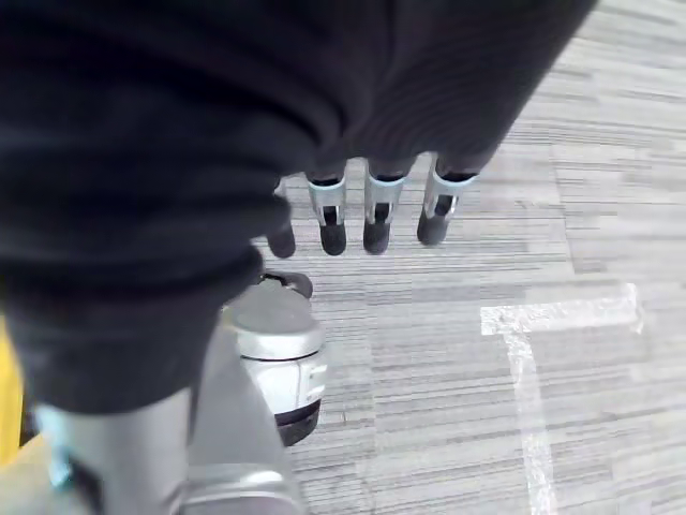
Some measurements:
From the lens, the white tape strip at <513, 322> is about 73.2 cm away.
